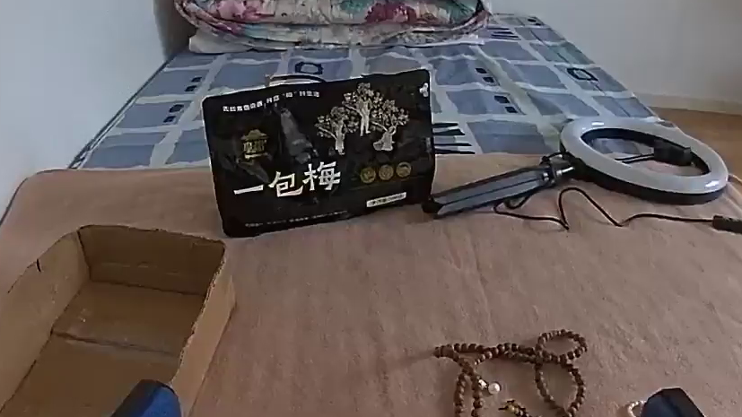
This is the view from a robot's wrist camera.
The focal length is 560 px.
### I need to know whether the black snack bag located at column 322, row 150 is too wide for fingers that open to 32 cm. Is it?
no

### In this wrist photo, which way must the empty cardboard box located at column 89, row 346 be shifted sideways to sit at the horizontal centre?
right

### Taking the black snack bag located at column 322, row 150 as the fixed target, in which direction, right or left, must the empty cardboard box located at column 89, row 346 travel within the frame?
right

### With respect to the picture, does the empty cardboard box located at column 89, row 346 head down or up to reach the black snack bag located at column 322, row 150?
up

